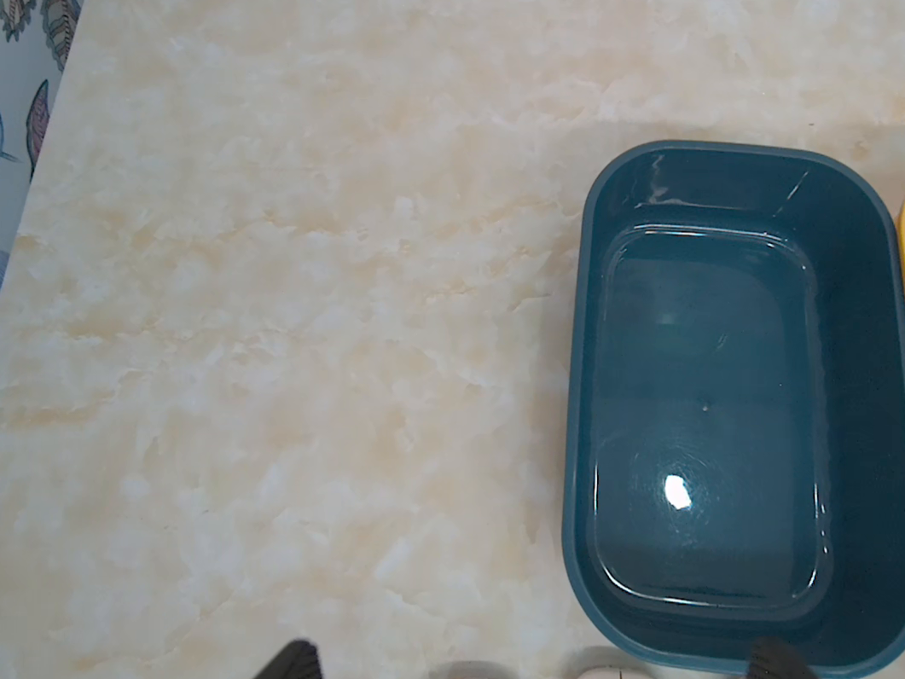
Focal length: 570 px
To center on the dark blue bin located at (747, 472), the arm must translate right.
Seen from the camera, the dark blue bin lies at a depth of 12.8 inches.
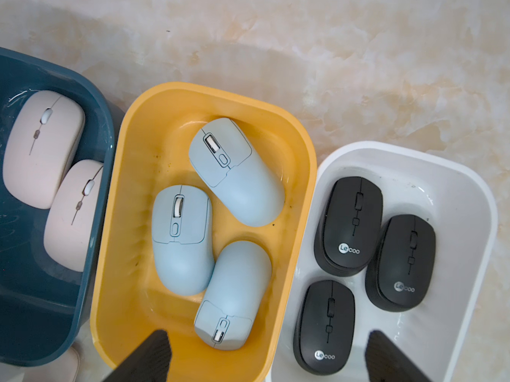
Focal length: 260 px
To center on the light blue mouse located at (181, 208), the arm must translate left.
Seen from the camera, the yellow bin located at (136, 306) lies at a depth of 10.8 inches.
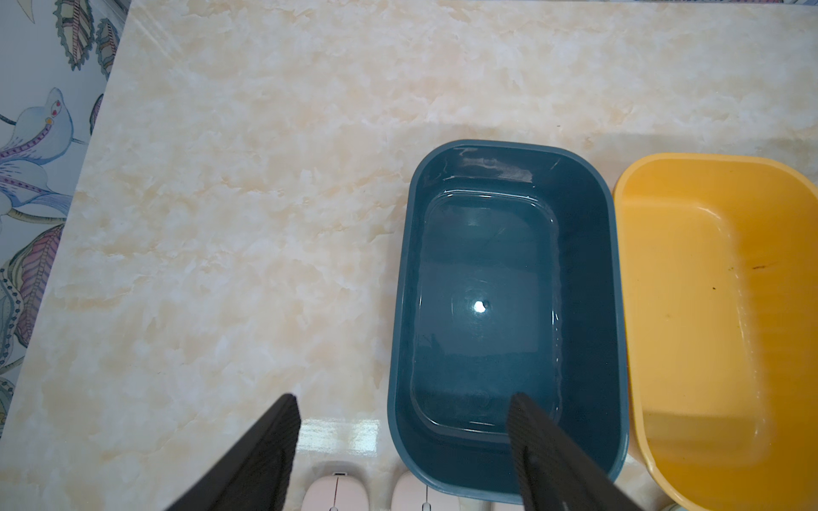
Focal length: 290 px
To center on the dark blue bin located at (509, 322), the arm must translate right.
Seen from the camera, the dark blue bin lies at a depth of 10.6 inches.
